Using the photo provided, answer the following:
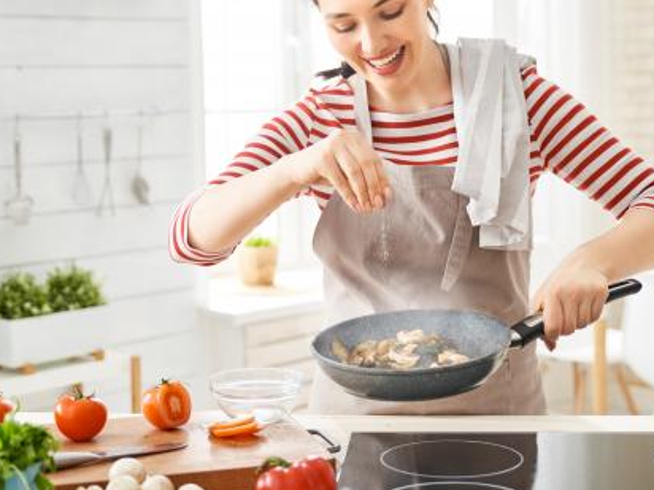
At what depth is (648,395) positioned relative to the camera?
581cm

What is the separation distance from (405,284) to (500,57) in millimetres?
453

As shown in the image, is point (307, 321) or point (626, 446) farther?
point (307, 321)

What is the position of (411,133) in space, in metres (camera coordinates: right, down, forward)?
(0.16, -0.21, 2.32)

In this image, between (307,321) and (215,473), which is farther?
(307,321)

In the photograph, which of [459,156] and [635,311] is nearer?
[459,156]

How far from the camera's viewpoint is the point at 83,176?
399cm

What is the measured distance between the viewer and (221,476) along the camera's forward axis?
5.71 feet

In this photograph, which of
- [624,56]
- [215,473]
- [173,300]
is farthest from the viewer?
[624,56]

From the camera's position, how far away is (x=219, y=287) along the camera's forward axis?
470cm

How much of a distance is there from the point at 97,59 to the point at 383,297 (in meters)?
2.04

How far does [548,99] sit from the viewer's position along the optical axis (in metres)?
2.27

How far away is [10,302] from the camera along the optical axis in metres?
3.62

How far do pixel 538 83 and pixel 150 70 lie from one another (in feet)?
7.01

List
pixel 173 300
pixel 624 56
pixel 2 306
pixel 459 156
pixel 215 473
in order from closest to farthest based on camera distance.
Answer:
pixel 215 473, pixel 459 156, pixel 2 306, pixel 173 300, pixel 624 56

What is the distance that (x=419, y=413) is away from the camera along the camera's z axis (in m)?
2.15

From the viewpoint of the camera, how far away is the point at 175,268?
14.1 ft

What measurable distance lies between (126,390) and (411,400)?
255 cm

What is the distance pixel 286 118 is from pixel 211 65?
2.54 m

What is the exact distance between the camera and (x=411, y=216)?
230 cm

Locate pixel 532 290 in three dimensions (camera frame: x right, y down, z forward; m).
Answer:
(0.88, 0.20, 5.31)

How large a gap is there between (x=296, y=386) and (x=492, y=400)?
41cm

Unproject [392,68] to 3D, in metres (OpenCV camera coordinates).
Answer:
(0.11, -0.30, 2.10)
